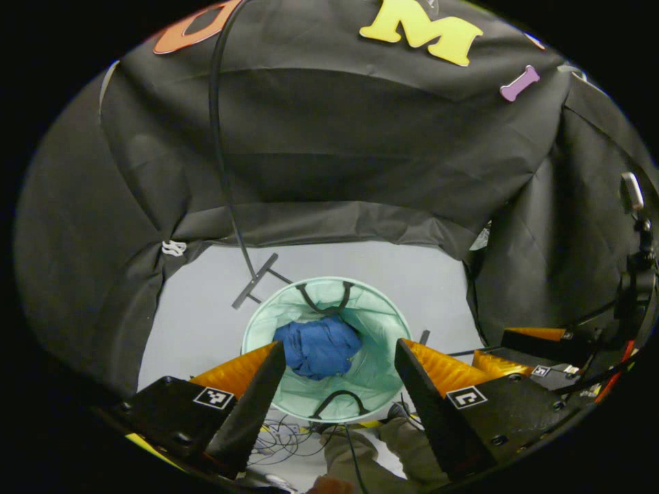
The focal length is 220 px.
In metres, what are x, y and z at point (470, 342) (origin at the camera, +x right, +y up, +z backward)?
(0.634, -0.491, -0.758)

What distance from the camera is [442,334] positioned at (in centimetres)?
77.5

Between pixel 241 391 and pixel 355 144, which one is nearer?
pixel 241 391

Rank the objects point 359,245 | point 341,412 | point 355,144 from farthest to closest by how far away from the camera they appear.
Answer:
point 359,245 > point 355,144 > point 341,412

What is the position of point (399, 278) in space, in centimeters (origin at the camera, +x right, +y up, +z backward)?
(30.1, -15.2, -89.7)

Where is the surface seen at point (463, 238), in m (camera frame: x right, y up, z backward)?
(0.637, 0.050, -0.906)

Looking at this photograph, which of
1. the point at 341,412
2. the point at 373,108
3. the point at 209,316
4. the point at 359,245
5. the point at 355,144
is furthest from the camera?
the point at 359,245

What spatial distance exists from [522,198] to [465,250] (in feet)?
1.382

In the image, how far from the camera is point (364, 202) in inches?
31.35

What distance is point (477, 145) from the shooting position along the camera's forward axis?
1.747 ft

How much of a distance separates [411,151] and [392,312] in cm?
52.6

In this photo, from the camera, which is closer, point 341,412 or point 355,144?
point 341,412

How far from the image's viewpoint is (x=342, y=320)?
602mm

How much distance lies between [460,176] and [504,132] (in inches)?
10.85

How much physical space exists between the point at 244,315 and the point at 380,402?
627mm

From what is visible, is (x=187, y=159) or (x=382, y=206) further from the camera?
(x=382, y=206)

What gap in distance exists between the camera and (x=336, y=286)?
43.8 cm

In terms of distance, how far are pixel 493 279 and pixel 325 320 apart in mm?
741

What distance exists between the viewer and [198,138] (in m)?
0.484

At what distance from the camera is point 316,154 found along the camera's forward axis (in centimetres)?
57.8

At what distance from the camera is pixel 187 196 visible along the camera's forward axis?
2.198 feet

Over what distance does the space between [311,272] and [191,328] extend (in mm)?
584

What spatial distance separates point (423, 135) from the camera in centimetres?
52.3
